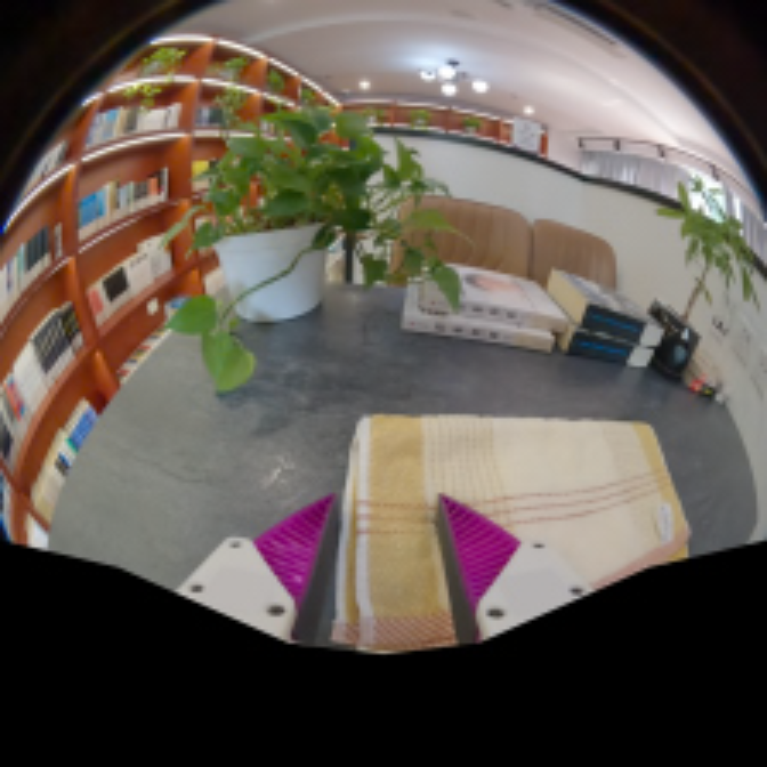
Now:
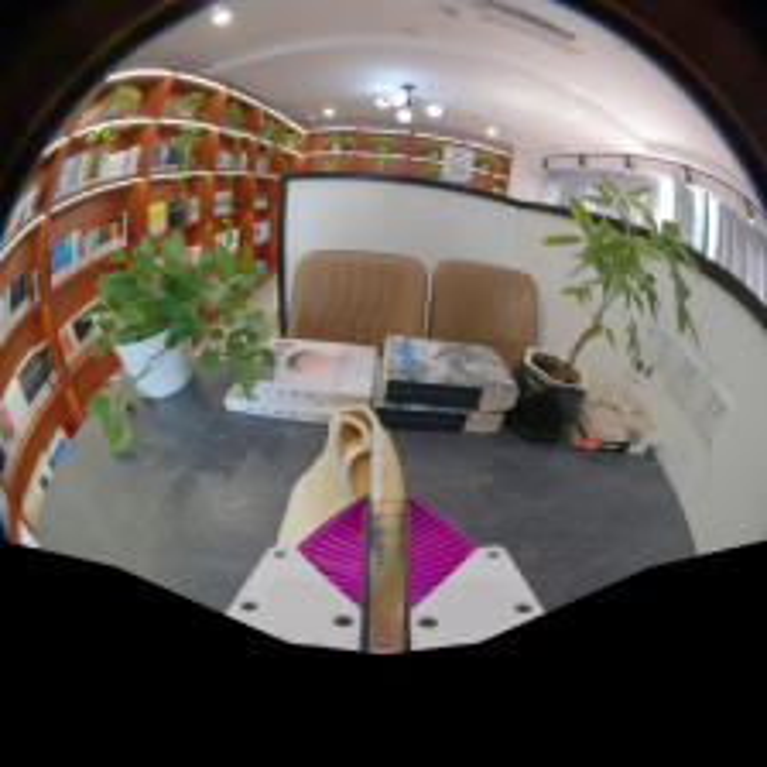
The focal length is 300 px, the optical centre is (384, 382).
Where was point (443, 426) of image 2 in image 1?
[614, 357]
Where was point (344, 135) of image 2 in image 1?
[379, 107]
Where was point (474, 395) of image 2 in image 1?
[639, 329]
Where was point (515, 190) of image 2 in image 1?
hidden
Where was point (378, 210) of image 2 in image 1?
[454, 169]
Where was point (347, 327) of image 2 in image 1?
hidden
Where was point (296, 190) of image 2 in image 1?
hidden
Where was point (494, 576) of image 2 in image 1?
on the gripper
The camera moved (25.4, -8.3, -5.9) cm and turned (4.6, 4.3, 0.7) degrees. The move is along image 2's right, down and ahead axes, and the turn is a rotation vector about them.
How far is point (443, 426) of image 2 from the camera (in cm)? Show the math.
Match in image 1: (614, 357)
Lens distortion: too large to triangulate
Depth ≈ 46.4 cm
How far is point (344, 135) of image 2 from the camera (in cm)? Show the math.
Match in image 1: (379, 107)
Lens distortion: too large to triangulate
Depth ≈ 335.8 cm
